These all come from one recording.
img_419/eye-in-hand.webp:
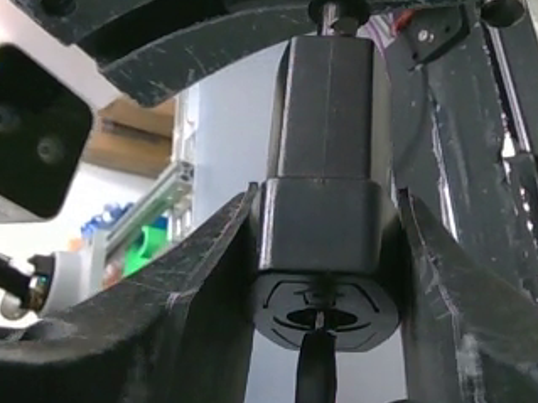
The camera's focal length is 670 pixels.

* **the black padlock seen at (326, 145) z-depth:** 11.4 cm
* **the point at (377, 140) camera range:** 11.6 cm
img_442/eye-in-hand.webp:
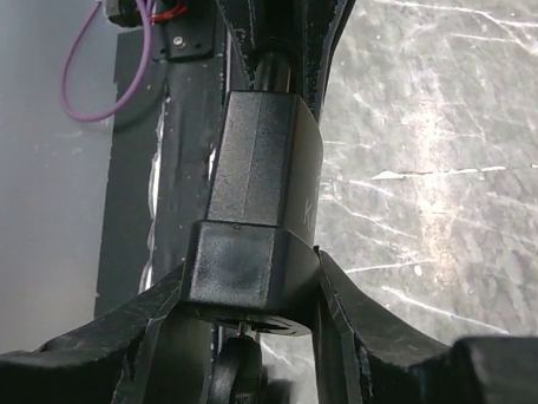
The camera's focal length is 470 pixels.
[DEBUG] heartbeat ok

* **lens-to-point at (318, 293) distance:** 10.7 cm
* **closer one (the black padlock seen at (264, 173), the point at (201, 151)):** the black padlock seen at (264, 173)
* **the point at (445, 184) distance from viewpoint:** 39.6 cm
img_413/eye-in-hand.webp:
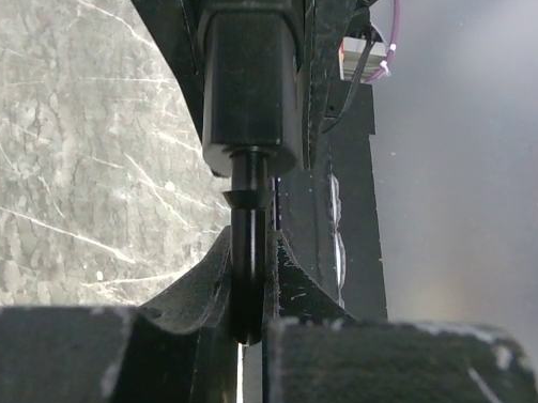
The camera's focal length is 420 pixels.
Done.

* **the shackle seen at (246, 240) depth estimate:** 9.8 cm
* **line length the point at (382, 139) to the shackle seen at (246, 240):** 43.0 cm
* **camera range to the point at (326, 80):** 13.1 cm
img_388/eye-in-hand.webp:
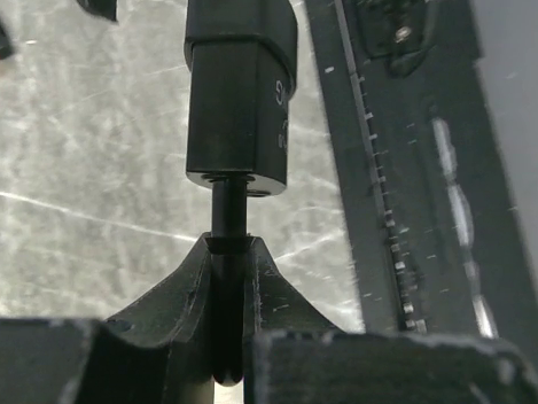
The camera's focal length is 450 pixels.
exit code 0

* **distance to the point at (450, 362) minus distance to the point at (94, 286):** -37.3 cm
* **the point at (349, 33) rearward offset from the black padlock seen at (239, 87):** 34.4 cm
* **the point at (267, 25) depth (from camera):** 10.2 cm
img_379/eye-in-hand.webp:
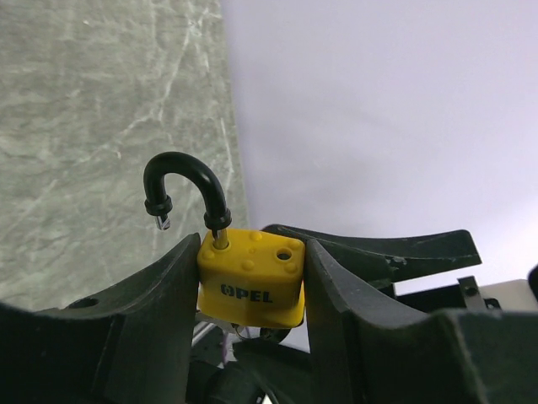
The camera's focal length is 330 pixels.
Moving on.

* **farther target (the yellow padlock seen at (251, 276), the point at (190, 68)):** the point at (190, 68)
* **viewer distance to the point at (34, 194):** 33.6 cm
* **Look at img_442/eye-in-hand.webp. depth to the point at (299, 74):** 12.2 cm
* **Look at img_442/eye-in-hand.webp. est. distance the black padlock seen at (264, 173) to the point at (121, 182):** 39.6 cm
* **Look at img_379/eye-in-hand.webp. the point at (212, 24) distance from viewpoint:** 55.9 cm
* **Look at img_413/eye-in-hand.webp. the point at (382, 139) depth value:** 49.5 cm
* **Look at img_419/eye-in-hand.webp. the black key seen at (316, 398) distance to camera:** 11.2 cm
